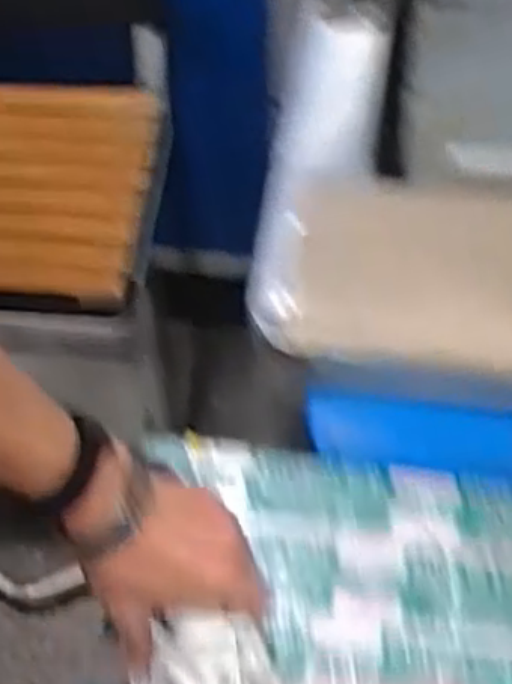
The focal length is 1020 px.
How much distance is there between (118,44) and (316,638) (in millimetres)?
693

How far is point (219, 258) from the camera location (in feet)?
4.914

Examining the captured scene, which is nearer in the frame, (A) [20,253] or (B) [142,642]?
(B) [142,642]

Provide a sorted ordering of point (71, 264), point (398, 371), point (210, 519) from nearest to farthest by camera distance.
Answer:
point (210, 519)
point (398, 371)
point (71, 264)

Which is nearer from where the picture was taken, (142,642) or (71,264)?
(142,642)

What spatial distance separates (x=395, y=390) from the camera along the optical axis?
79.2 centimetres

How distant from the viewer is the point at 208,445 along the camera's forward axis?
0.801 m

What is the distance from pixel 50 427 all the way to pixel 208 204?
94.7 cm

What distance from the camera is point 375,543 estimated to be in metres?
0.754

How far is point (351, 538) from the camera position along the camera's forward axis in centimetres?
75.6

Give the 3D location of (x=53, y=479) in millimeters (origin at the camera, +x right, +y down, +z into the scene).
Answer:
(-103, 70, 513)

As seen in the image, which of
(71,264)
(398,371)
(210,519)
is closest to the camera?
(210,519)

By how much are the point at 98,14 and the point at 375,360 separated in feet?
1.861

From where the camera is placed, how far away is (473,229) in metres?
0.831

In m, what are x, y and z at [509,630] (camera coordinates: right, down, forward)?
(0.181, 0.206, 0.727)

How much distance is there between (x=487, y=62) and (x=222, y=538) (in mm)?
611

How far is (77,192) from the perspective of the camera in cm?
104.7

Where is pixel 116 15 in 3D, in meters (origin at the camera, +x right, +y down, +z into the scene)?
(-0.152, -0.350, 1.132)

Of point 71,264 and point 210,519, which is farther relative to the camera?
point 71,264

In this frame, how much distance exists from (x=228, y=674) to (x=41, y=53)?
775mm

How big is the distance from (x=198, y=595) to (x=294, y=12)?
2.047 ft

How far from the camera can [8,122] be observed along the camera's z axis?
1085mm

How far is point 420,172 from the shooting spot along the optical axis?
847 mm
